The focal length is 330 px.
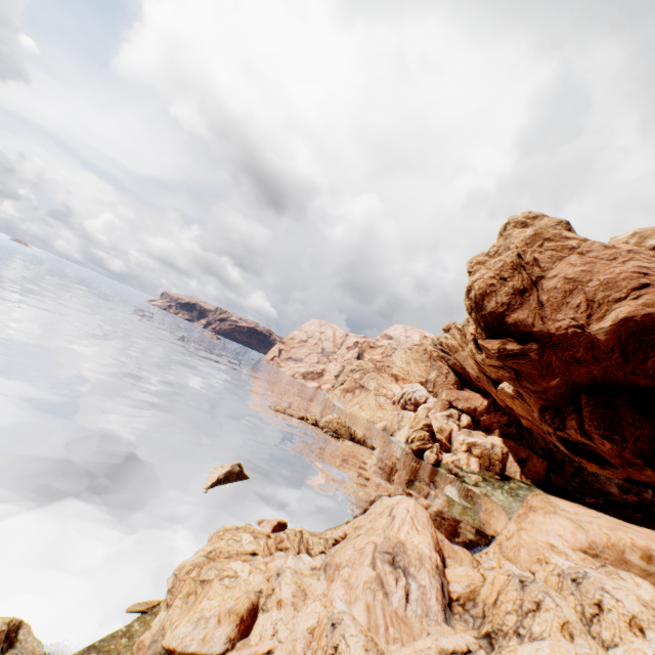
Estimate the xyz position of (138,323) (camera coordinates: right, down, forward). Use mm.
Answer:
(-45657, -866, 79188)

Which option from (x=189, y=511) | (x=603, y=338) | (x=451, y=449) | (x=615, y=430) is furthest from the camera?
(x=451, y=449)

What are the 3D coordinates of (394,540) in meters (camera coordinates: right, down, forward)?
(1.79, 5.70, 8.75)

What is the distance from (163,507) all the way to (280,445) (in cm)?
1739

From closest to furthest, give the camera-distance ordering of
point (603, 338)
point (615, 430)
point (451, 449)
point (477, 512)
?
point (603, 338), point (615, 430), point (477, 512), point (451, 449)

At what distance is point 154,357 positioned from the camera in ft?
156

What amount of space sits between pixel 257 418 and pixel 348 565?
1250 inches

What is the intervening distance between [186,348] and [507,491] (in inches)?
2657

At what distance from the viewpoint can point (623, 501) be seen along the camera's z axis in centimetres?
5903

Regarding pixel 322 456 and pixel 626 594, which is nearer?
pixel 626 594

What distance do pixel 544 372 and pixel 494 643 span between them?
3467 centimetres

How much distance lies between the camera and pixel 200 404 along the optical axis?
33906 millimetres

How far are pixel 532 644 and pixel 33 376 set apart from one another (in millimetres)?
30053

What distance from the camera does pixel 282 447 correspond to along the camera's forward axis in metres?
31.5

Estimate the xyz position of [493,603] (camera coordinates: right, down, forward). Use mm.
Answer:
(3930, 6517, 7738)

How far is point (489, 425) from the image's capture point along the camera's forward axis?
70.4m

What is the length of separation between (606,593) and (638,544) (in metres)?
2.18

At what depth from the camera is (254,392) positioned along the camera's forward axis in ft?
179

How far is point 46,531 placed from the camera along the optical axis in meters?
11.1

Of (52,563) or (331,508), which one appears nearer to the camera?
(52,563)

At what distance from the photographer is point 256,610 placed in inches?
331

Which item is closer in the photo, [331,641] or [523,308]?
[331,641]

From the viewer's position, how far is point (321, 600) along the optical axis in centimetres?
832
